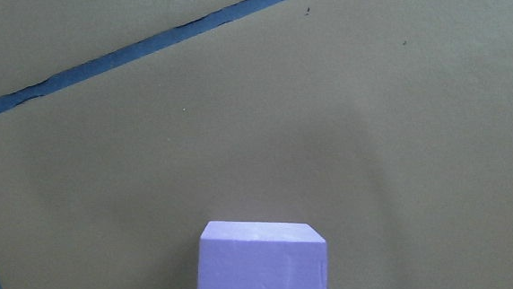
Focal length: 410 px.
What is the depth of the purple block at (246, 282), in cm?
19.0
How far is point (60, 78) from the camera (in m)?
0.262
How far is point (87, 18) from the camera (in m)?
0.265
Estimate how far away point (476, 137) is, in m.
0.260
